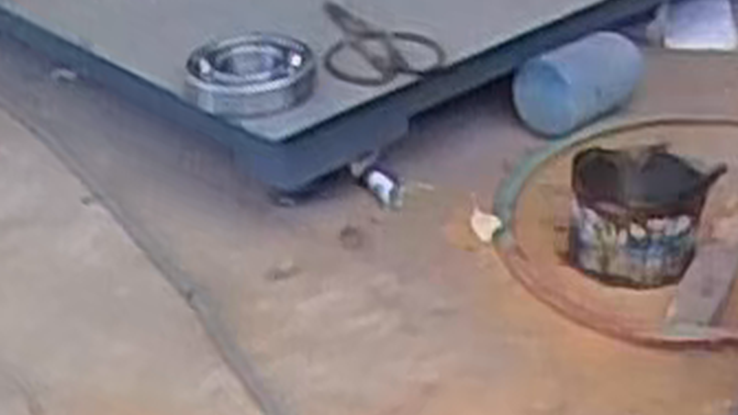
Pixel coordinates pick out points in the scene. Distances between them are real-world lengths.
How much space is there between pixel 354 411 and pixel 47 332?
26.0 cm

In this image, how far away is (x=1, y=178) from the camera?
4.081 ft

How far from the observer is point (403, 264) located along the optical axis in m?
1.106

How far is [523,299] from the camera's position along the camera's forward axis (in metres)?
1.052

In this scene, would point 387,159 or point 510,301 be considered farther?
point 387,159

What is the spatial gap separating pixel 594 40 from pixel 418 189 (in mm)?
258

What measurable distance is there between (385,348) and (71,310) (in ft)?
0.826

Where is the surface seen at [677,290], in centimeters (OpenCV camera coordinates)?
(23.1, 6.3, 103.8)

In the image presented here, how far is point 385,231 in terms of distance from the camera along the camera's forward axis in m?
1.156

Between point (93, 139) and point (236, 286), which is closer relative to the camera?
point (236, 286)

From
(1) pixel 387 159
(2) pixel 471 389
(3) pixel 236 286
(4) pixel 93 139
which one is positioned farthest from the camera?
(4) pixel 93 139

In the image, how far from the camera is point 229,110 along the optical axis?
1.121 meters

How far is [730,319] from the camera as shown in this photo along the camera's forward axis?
39.67 inches

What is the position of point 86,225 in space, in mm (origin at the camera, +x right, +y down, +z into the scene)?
(-243, 15, 1188)

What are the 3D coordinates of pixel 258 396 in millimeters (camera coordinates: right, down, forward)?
(-78, 133, 968)

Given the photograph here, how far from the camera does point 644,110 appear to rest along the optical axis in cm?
130.8

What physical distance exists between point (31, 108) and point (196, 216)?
0.297 metres

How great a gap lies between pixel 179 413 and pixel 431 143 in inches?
14.78

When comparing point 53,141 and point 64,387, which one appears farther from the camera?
point 53,141

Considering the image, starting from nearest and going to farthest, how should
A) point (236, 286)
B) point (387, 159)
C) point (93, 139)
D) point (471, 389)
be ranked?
point (471, 389)
point (236, 286)
point (387, 159)
point (93, 139)

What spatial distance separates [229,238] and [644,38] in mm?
518

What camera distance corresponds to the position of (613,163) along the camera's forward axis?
3.651 ft

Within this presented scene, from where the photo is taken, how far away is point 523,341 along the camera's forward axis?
101.2cm
